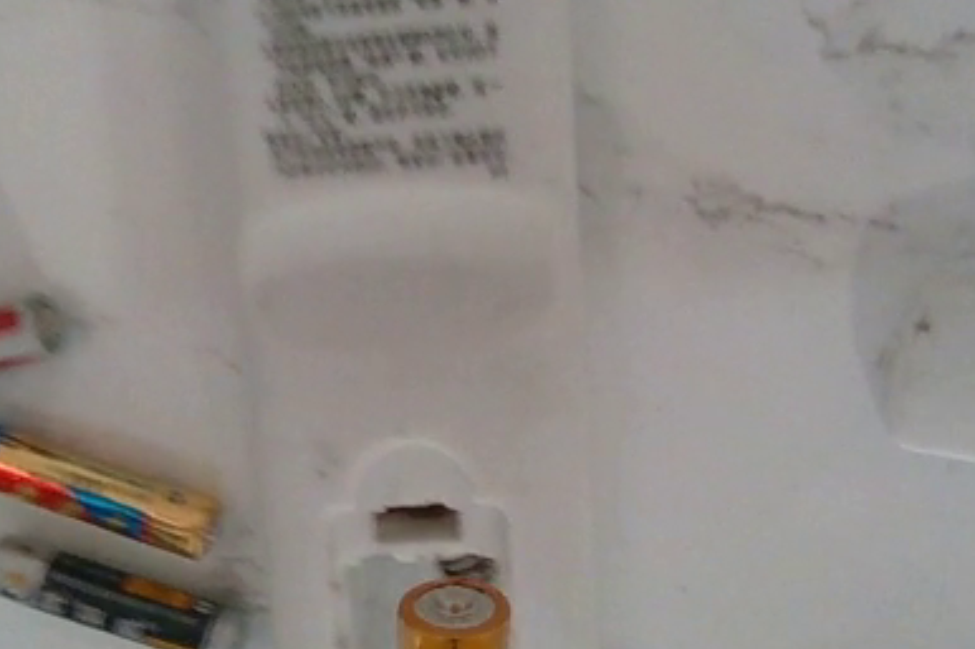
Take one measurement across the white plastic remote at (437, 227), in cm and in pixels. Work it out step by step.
True size ~ 4.5 cm
Opposite edges: (240, 236), (573, 222)
Apparent size = sqrt((573 - 240)**2 + (236 - 222)**2) = 333 px
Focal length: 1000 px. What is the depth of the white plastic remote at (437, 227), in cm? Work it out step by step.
Depth = focal length * true size / apparent size = 1000 * 4.5 / 333 = 13.5 cm
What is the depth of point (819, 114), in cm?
14.2
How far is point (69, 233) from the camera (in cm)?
15.4
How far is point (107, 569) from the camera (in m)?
0.160
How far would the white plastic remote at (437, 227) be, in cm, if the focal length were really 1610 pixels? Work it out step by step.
Depth = focal length * true size / apparent size = 1610 * 4.5 / 333 = 21.8 cm
